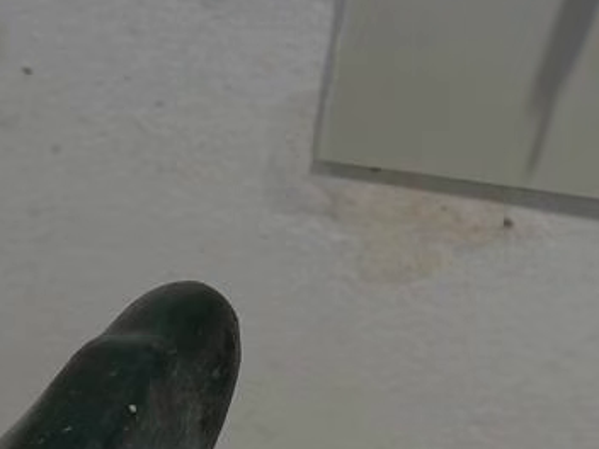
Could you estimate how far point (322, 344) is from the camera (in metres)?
0.330

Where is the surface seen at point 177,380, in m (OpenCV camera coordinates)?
(-0.014, 0.018, 0.080)

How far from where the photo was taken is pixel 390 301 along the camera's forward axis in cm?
32.1

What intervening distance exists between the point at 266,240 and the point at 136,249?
5.7 centimetres

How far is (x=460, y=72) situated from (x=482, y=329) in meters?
0.124

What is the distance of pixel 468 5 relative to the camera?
0.892 feet

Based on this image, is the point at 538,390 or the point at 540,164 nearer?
the point at 540,164

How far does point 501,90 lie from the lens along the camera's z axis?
282 millimetres

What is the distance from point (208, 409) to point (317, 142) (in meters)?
0.214

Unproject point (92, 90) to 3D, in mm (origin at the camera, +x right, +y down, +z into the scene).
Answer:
(-82, -53, 296)

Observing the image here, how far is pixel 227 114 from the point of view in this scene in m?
0.296

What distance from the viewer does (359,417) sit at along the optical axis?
1.128 feet

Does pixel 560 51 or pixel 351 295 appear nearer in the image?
pixel 560 51

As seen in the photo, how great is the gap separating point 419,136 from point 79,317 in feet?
0.579

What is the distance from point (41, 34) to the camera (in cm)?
29.0

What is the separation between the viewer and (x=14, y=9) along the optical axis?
0.288m

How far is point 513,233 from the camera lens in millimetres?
306

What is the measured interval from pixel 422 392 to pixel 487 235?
0.290 ft

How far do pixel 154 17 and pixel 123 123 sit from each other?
1.76 inches

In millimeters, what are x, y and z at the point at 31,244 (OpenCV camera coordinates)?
(-116, 9, 320)
